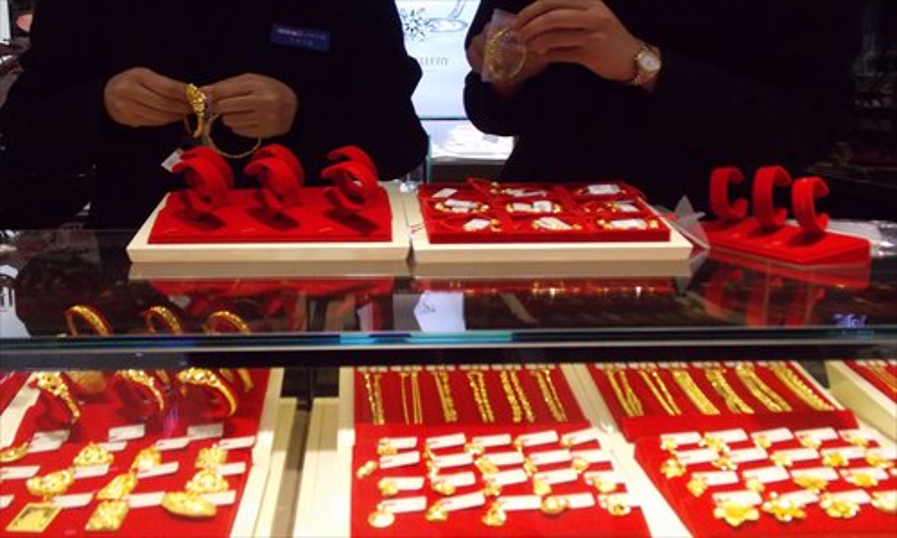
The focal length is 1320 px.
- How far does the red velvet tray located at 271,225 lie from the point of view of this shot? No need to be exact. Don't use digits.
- one hundred eight centimetres
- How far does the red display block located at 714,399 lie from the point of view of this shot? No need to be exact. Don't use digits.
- one hundred twenty-two centimetres
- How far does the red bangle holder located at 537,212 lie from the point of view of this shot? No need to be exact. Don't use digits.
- one hundred eleven centimetres
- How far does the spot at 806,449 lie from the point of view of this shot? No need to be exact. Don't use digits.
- one hundred fourteen centimetres
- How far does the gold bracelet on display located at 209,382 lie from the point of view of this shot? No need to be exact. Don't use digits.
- one hundred ten centimetres
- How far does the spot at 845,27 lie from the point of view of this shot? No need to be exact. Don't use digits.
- one hundred thirty-one centimetres
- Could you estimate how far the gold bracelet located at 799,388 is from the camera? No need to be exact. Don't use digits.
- one hundred twenty-two centimetres
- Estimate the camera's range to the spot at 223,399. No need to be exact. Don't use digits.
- one hundred twelve centimetres
